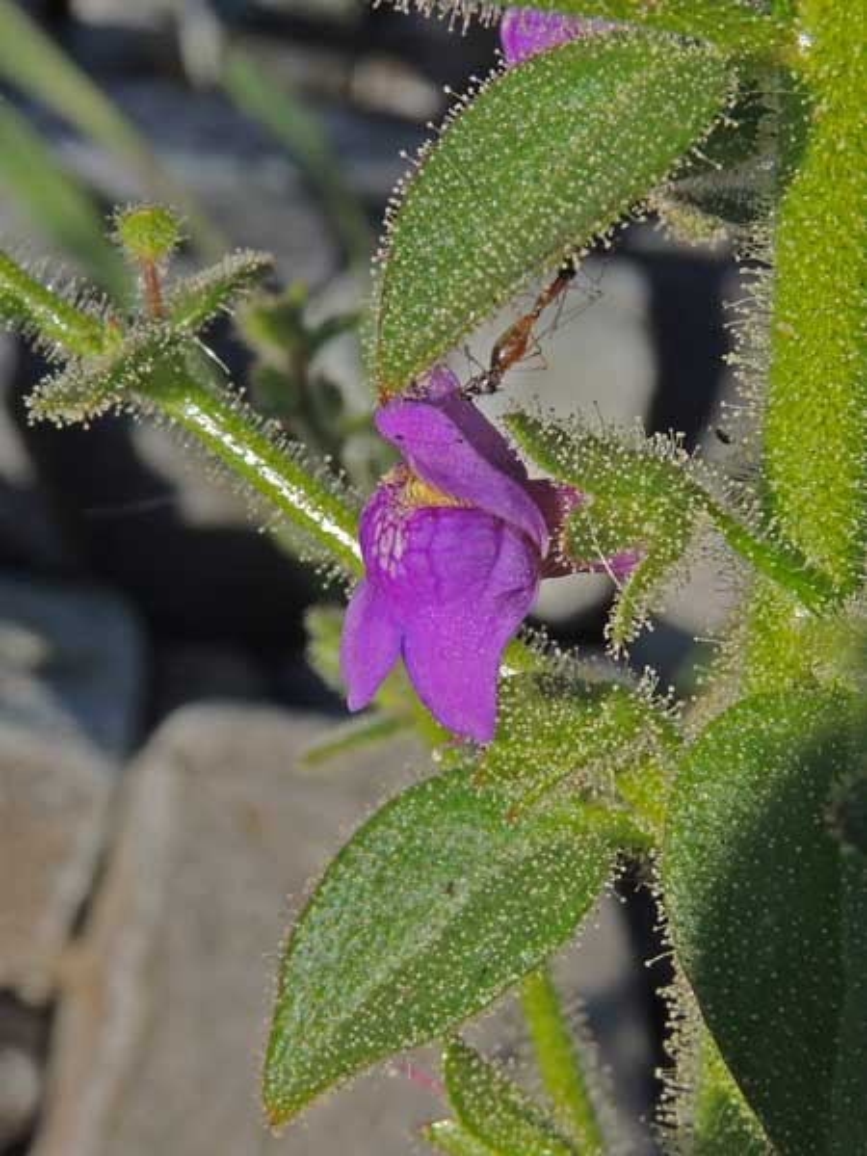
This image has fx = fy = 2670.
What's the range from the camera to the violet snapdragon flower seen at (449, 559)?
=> ~11 centimetres
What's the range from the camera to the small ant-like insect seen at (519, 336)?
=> ~12 centimetres
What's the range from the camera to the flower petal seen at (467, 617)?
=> ~11 centimetres
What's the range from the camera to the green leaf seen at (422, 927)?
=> ~11 centimetres
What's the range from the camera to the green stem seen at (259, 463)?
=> ~11 centimetres
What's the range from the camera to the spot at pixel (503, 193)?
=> ~9 centimetres
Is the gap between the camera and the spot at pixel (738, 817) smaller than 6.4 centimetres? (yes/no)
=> No
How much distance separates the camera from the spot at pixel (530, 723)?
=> ~11 centimetres
